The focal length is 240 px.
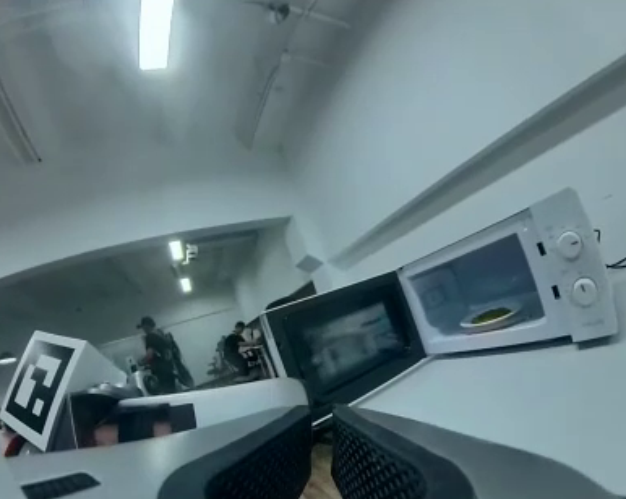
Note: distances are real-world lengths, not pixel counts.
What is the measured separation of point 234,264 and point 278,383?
4.846m

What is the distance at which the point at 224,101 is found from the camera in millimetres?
2309

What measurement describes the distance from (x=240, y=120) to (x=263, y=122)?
10.51 inches

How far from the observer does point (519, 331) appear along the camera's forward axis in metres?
0.366

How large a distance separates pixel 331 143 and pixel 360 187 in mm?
546

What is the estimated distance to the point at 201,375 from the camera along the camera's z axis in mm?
3843

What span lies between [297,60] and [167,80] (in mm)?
1156

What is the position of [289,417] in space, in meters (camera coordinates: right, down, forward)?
(-0.010, 0.066, 0.084)

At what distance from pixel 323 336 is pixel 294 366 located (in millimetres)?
87

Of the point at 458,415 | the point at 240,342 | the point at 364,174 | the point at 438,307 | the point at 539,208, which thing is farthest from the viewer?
the point at 240,342

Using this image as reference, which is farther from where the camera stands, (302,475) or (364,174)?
(364,174)

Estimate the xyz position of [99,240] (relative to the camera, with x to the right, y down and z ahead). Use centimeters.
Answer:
(-193.5, -14.5, 186.8)

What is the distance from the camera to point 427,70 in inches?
51.49

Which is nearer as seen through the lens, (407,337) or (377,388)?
(377,388)

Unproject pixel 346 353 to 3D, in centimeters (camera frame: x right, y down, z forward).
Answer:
(7.0, 21.8, 48.1)

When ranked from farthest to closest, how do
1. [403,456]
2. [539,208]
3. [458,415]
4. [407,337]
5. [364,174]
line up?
[364,174]
[407,337]
[539,208]
[458,415]
[403,456]

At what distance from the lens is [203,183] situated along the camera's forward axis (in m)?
2.480

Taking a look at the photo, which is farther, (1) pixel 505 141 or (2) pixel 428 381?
(1) pixel 505 141

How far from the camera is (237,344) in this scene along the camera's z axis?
161.92 inches

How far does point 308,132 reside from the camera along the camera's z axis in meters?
2.469

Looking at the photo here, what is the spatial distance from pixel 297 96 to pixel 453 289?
250.7cm

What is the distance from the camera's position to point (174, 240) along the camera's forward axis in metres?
2.319

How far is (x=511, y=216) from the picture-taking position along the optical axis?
37.2 centimetres
